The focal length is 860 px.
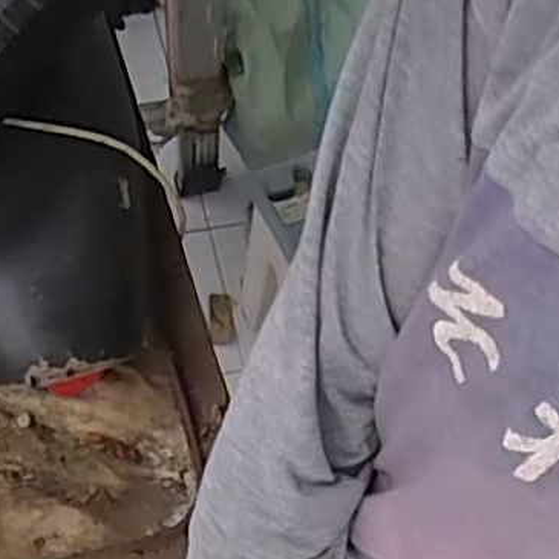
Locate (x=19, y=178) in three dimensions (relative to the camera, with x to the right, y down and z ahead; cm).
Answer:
(-19.9, -7.7, 65.4)

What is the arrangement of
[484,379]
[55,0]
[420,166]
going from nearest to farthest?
[484,379] < [420,166] < [55,0]

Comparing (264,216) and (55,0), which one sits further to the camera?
(264,216)

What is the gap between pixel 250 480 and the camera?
0.394 metres

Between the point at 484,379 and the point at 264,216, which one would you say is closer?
the point at 484,379

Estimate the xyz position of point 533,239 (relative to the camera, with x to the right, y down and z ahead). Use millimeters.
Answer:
(62, -9, 227)

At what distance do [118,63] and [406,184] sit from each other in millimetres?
505

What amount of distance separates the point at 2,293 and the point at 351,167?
1.207ft

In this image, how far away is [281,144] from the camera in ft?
4.756

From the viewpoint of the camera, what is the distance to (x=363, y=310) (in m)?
0.339

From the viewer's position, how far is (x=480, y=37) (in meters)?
0.252

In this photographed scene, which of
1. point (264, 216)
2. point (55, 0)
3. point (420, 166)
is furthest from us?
point (264, 216)

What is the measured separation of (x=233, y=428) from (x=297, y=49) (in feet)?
3.667

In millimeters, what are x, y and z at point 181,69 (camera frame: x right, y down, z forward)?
(-164, -337, 1451)

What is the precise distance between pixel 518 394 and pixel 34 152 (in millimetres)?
513

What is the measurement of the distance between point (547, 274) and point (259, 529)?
0.210 metres

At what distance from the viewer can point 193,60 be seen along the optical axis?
145.3 cm

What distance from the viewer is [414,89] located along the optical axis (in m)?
0.284

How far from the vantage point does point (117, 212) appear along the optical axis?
696 millimetres

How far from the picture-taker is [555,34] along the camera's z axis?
227 mm

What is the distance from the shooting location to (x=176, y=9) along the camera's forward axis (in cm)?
136.6

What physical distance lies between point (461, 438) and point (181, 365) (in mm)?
444
